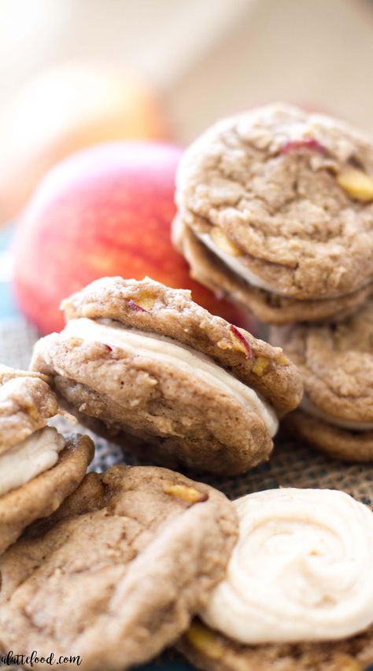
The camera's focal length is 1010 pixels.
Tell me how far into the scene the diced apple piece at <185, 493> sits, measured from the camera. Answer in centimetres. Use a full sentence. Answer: The diced apple piece at <185, 493> lies at roughly 24.6 cm from the camera.
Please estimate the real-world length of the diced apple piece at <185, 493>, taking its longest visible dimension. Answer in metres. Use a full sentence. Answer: Based on the photo, the length of the diced apple piece at <185, 493> is estimated at 0.011 m.
